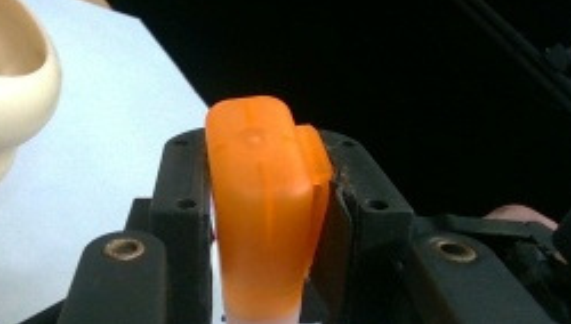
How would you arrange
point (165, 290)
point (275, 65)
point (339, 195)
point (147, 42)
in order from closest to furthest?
point (165, 290)
point (339, 195)
point (147, 42)
point (275, 65)

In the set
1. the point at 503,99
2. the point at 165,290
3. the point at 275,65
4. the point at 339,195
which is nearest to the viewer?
the point at 165,290

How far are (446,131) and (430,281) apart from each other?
3.490 ft

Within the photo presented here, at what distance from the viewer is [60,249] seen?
0.825 feet

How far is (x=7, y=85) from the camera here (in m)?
0.147

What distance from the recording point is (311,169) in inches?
3.62

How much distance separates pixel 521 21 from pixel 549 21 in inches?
1.83

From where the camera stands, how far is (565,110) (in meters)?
1.016

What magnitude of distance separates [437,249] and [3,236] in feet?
0.732

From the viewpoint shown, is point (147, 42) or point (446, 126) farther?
point (446, 126)

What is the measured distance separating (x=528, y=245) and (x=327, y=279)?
12.6 centimetres

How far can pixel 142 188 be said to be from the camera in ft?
1.161

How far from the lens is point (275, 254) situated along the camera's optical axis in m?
0.091

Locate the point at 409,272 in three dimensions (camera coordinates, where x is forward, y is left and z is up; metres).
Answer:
(0.074, -0.017, -0.016)

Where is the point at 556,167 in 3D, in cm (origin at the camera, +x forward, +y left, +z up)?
(102.3, -50.6, -1.0)

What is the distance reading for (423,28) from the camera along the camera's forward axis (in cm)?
110.1

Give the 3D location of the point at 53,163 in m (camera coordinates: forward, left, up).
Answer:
(0.293, 0.145, -0.001)

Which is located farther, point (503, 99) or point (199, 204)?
point (503, 99)

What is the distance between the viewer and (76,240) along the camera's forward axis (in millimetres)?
266

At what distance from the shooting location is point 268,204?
0.281 feet

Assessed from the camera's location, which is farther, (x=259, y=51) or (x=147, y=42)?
(x=259, y=51)

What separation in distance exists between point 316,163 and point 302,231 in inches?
0.52
